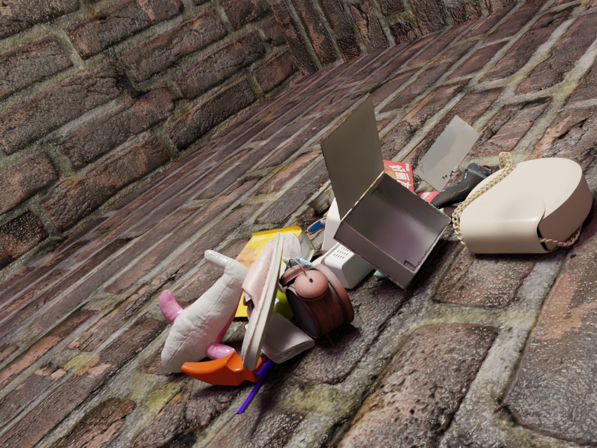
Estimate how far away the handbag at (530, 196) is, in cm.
99.6
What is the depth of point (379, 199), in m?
0.93
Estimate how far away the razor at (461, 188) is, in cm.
115.4
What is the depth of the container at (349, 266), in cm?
112.0
